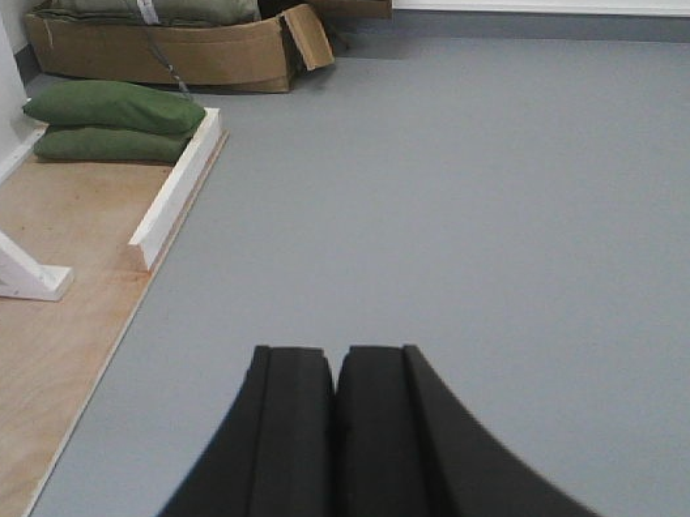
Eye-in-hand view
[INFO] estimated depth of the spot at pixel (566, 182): 1.8 m
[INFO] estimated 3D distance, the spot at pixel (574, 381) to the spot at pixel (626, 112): 1.2 m
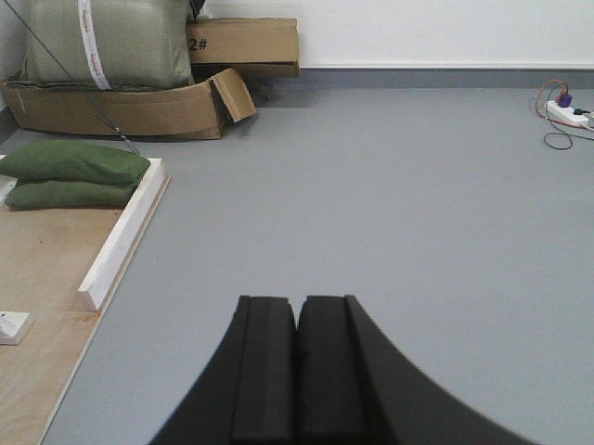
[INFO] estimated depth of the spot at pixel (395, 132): 2.1 m
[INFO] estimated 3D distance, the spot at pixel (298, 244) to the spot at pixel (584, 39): 1.9 m
